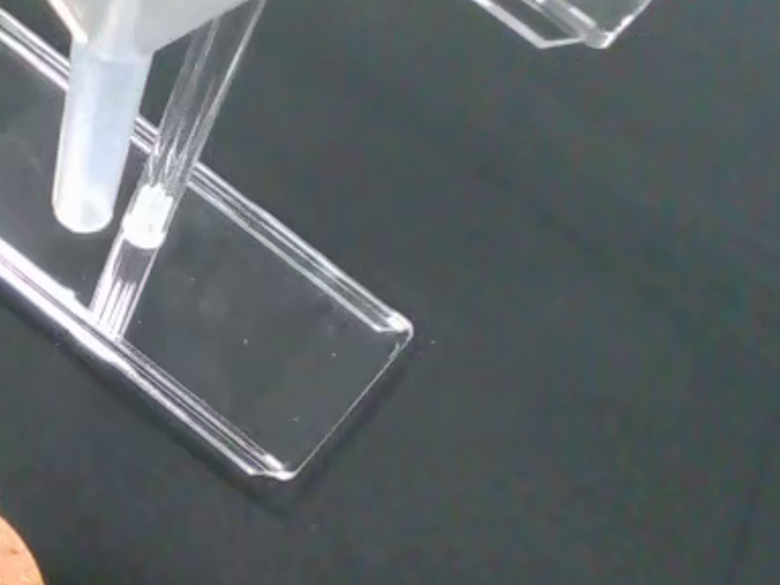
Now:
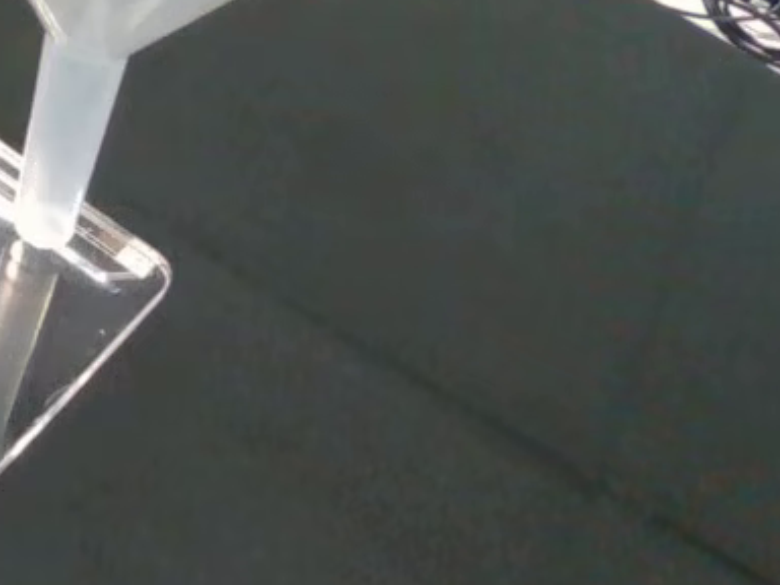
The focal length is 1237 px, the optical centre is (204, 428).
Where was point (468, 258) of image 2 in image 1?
[714, 122]
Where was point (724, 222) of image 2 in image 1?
out of view
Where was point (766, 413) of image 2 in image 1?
out of view
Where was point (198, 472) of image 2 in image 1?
[522, 243]
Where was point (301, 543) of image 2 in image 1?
[603, 303]
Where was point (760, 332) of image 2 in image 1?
out of view
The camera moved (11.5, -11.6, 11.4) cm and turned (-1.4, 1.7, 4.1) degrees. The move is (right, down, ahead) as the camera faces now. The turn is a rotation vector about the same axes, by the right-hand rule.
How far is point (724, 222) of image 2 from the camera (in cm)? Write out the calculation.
In image 1: out of view, so can't triangulate
Depth by eye ≈ 59.0 cm
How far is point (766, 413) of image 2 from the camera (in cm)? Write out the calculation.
In image 1: out of view, so can't triangulate
Depth by eye ≈ 52.5 cm
